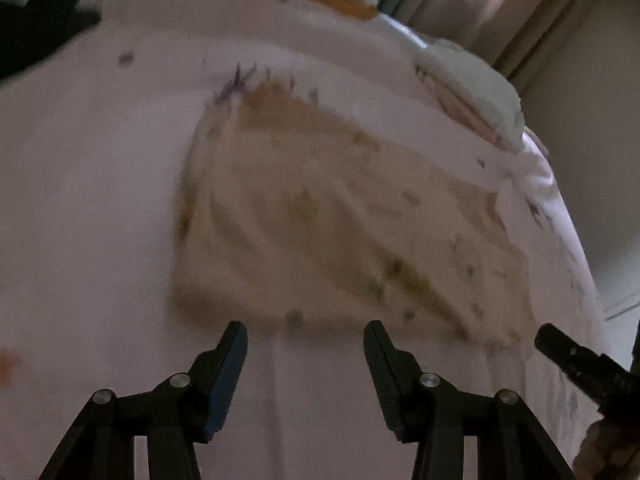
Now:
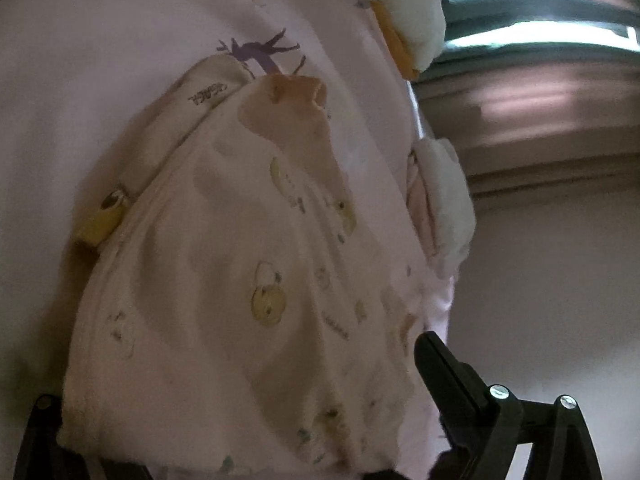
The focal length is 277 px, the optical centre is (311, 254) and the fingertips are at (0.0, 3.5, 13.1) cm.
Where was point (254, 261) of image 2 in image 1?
[283, 191]
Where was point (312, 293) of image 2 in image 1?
[339, 193]
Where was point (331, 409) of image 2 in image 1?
[394, 264]
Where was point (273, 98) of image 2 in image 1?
[252, 109]
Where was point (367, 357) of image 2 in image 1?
[437, 229]
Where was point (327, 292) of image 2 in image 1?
[363, 192]
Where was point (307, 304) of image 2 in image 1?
[336, 200]
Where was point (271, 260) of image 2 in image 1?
[296, 187]
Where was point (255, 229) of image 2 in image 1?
[277, 176]
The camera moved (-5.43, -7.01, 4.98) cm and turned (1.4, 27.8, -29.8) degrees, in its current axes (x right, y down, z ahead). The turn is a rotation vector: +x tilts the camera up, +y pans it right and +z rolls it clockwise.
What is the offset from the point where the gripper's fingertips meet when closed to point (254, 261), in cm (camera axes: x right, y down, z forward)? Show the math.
Match in image 1: (283, 191)
Lens distortion: small
Corrected for the turn = (283, 191) rotated by (-1.4, -27.8, 29.8) degrees = (178, 145)
Parallax in y = 145 − 261 = -116 px
Pixels from centre = 145 − 254 = -109 px
Depth = (focal length × move down − pixels from centre × move ahead) / parallax = (277 × (-7.01) − (-109) × 4.98) / (-116) = (-1941.77 − (-542.82)) / (-116) = -1398.95 / (-116) = 12.1 cm
Right of the camera = (x − centre x) × depth / focal length = (254 − 311) × 12.1 / 277 = -2.5 cm
Down from the camera = (y − centre y) × depth / focal length = (261 − 254) × 12.1 / 277 = 0.3 cm
Offset = (right, down, depth) − fingertips = (-2.5, 0.3, 12.1) − (0.0, 3.5, 13.1) = (-2.5, -3.2, -1.0) cm
Between the fingers? no
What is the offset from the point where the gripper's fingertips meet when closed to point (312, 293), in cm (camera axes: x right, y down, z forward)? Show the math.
Match in image 1: (339, 193)
Lens distortion: small
Corrected for the turn = (339, 193) rotated by (-1.4, -27.8, 29.8) degrees = (233, 185)
Parallax in y = 185 − 293 = -108 px
Pixels from centre = 185 − 254 = -69 px
Depth = (focal length × move down − pixels from centre × move ahead) / parallax = (277 × (-7.01) − (-69) × 4.98) / (-108) = (-1941.77 − (-343.62)) / (-108) = -1598.15 / (-108) = 14.8 cm
Right of the camera = (x − centre x) × depth / focal length = (312 − 311) × 14.8 / 277 = 0.1 cm
Down from the camera = (y − centre y) × depth / focal length = (293 − 254) × 14.8 / 277 = 2.1 cm
Offset = (right, down, depth) − fingertips = (0.1, 2.1, 14.8) − (0.0, 3.5, 13.1) = (0.1, -1.4, 1.7) cm
Between the fingers? no
